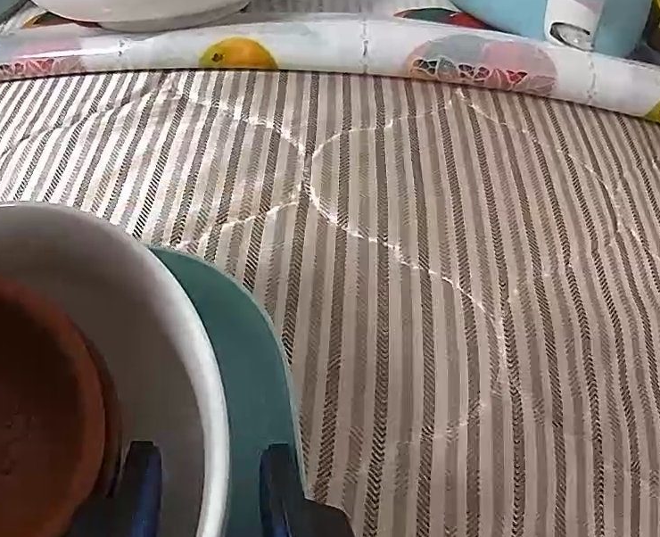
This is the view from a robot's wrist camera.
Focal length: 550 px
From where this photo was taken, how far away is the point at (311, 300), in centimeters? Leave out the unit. 19.4
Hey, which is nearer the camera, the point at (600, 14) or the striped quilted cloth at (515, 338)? striped quilted cloth at (515, 338)
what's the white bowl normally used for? it's normally used for holding or serving food.
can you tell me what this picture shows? a brown clay-like bowl inside a white bowl beside a teal dish-like item on a striped quilted cloth, with dark gripper fingers at the bottom and a fruit-print sheet with more items on it along the top.
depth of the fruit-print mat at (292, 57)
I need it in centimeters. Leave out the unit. 26.1
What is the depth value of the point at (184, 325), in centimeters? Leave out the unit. 9.7
